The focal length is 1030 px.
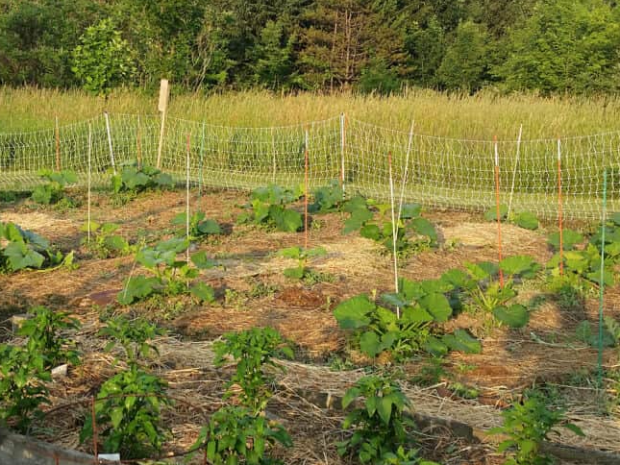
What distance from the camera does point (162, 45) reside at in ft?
67.8

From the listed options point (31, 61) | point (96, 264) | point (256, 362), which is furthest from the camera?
point (31, 61)

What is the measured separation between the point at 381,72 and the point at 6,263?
19889 mm

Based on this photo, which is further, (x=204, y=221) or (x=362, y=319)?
(x=204, y=221)

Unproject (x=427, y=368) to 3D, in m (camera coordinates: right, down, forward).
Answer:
(0.58, 0.67, 5.05)

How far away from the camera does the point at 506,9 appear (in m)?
30.0

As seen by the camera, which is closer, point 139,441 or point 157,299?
point 139,441

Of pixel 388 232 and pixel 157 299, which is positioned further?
pixel 388 232

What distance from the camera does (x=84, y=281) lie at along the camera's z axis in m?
6.88

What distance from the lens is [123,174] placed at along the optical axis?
421 inches

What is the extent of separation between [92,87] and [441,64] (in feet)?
34.0

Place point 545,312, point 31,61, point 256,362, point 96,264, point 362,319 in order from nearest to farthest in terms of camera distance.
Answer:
point 256,362, point 362,319, point 545,312, point 96,264, point 31,61

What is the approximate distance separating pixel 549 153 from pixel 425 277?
6.15 meters

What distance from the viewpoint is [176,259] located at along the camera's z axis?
260 inches

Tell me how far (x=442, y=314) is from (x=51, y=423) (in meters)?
2.04

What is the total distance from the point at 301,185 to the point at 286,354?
5708 millimetres

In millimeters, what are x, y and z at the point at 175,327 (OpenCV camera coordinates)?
(-759, 536, 5893)

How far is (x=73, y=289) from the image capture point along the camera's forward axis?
668 centimetres

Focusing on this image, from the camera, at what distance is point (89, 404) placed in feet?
14.1

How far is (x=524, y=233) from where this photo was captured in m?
8.78

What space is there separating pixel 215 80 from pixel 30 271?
59.7ft

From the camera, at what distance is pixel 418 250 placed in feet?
25.8

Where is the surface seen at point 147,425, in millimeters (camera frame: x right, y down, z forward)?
(-552, 657, 3559)
